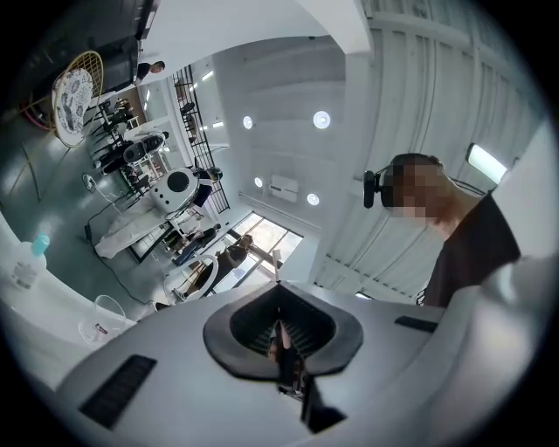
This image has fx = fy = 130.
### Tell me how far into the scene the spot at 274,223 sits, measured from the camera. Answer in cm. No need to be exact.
Approximately 678 cm

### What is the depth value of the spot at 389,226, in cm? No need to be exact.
Approximately 158 cm

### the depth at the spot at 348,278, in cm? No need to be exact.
Approximately 260 cm

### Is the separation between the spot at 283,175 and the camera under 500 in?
Yes

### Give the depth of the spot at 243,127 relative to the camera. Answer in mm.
Approximately 5670 mm

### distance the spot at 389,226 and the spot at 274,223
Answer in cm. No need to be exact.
Approximately 550 cm

